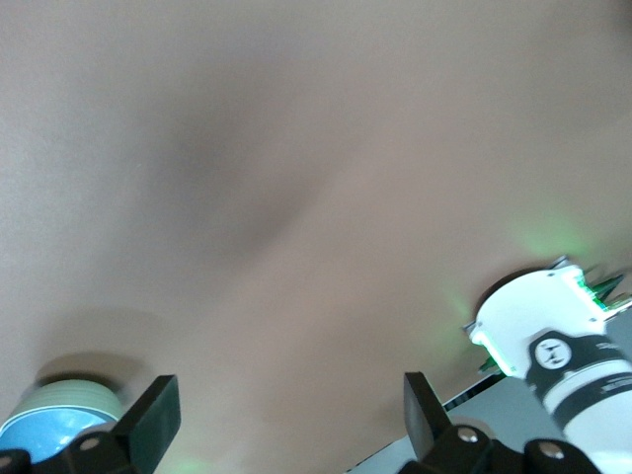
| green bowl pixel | (78, 398) |
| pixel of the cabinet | not visible |
